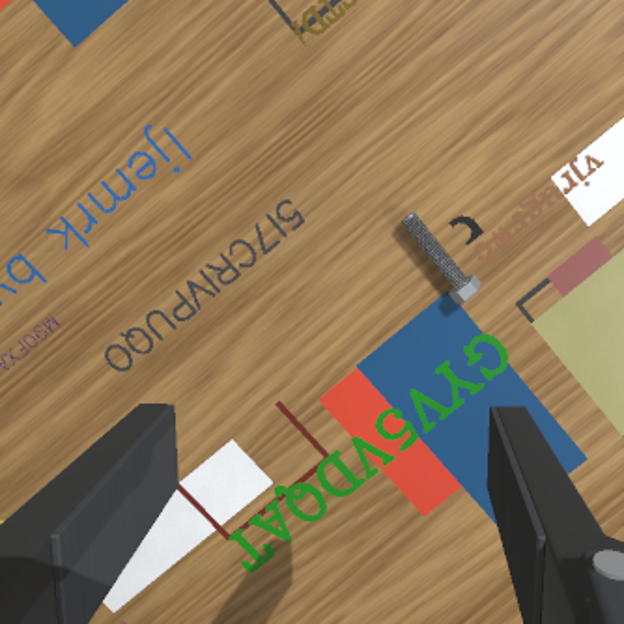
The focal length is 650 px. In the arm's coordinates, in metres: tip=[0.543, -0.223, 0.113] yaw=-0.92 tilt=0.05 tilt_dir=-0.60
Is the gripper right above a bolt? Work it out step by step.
Bolt: pixel (441, 260)
Spot straight below the gripper: (347, 322)
Gap right in the image ≈ 0.032 m
Gap up in the image ≈ 0.022 m
Image right, in the arm's axes = (cos(yaw), sin(yaw)) = (cos(-0.92), sin(-0.92)) = (0.606, -0.796)
Image up, in the arm's axes = (-sin(yaw), cos(yaw)) = (0.796, 0.606)
Move = gap right × image right + gap up × image up = 0.032 × (0.606, -0.796) + 0.022 × (0.796, 0.606) = (0.037, -0.012) m
Target = tip + move = (0.543, -0.223) + (0.037, -0.012) = (0.580, -0.235) m
Length of the move = √(0.037² + (-0.012)²) = 0.039 m
Lined up (within 0.02 m)? 0.039 ≥ 0.02, so no
